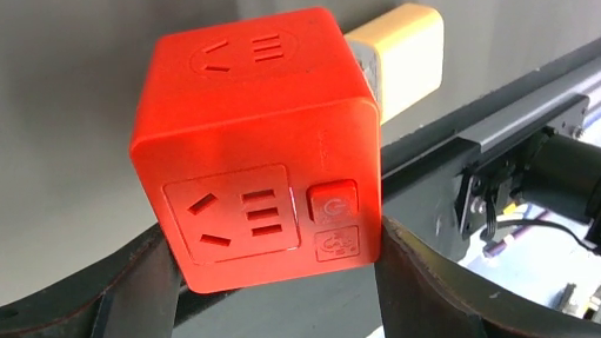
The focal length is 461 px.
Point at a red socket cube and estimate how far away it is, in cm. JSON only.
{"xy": [258, 146], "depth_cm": 10.7}
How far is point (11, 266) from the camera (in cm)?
15.6
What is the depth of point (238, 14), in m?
0.171
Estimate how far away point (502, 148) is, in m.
0.357
